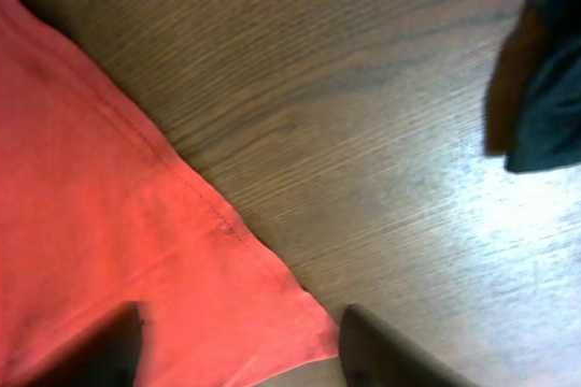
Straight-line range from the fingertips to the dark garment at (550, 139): 15 cm.
